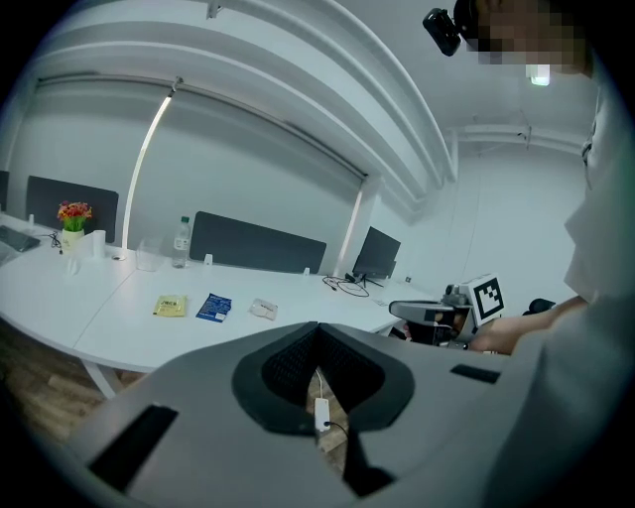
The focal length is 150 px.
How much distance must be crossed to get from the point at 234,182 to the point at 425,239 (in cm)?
224.2

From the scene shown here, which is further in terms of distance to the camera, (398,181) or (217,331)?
(398,181)

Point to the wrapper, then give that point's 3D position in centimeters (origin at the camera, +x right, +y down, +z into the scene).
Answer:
(264, 309), at (-17.8, 19.6, 47.5)

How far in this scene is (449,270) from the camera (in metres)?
1.535

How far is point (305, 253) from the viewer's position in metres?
0.968

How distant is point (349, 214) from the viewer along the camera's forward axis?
1479 mm

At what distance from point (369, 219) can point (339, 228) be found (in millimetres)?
298

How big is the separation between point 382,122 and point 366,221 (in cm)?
94.8

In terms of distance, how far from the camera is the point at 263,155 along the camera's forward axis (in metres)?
0.898

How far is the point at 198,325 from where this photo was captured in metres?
0.301

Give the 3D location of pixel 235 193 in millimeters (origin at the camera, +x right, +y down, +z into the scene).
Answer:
(-529, -373, 876)

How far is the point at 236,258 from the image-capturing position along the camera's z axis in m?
0.728

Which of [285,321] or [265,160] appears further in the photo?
[265,160]

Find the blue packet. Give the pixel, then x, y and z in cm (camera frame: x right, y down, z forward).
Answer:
[215, 307], at (-30.3, 16.8, 38.6)

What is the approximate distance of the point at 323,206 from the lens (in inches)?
50.48

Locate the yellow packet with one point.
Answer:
(171, 307)

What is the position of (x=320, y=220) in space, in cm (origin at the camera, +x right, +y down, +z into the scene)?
(3.5, -26.8, 130.2)

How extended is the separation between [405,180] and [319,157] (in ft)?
3.756

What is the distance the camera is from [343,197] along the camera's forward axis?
138.1cm

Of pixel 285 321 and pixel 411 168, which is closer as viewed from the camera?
pixel 285 321
